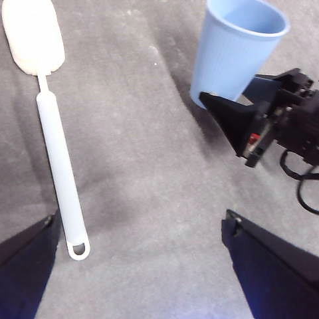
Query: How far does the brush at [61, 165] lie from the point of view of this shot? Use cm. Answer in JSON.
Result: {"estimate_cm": 28.7}
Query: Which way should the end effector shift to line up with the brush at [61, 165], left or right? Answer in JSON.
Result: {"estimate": "left"}
